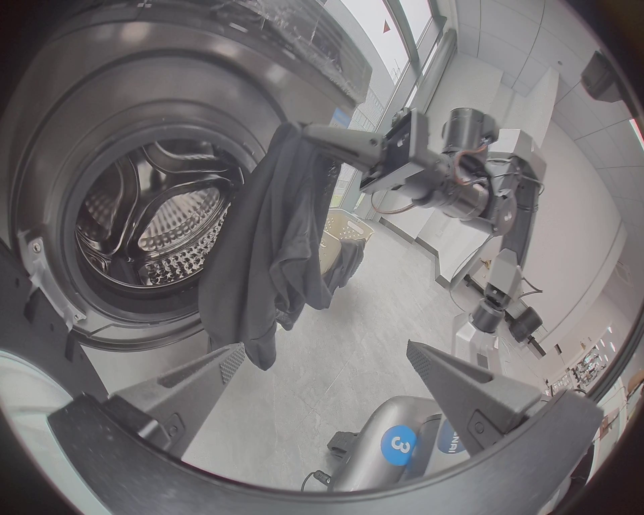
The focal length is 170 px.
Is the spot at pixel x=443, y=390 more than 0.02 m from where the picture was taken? yes
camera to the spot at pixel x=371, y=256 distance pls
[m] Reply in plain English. I'd say 1.476 m.
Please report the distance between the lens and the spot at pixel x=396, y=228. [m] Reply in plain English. Approximately 2.267 m.
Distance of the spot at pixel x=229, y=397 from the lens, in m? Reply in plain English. It's 0.390 m away.
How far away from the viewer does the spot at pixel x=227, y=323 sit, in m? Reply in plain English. Approximately 0.202 m.
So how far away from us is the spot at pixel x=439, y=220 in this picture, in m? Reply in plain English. I'd say 2.098 m.
